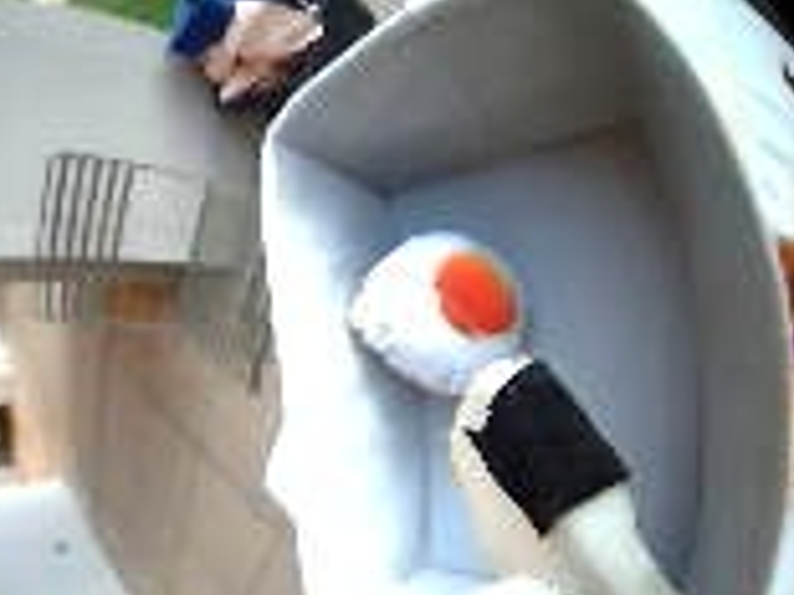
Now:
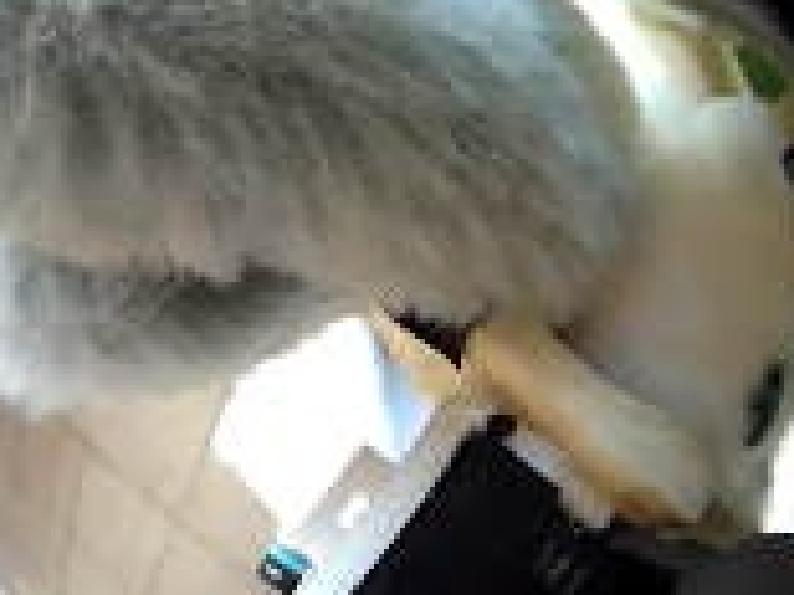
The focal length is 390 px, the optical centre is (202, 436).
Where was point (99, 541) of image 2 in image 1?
[208, 543]
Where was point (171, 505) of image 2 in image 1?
[276, 517]
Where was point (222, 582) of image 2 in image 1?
out of view
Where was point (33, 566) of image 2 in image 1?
[147, 560]
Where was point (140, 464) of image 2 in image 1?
[249, 473]
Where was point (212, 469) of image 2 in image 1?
hidden
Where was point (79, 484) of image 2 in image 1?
[192, 488]
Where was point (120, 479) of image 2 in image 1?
[230, 487]
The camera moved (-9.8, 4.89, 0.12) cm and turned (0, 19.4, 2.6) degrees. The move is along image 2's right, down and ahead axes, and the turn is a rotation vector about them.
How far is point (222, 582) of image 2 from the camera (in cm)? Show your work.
Match in image 1: out of view, so can't triangulate
Depth by eye ~ 158.2 cm
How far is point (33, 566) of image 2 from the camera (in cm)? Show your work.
Match in image 1: (147, 560)
Lens distortion: too large to triangulate
Depth by eye ~ 259.1 cm
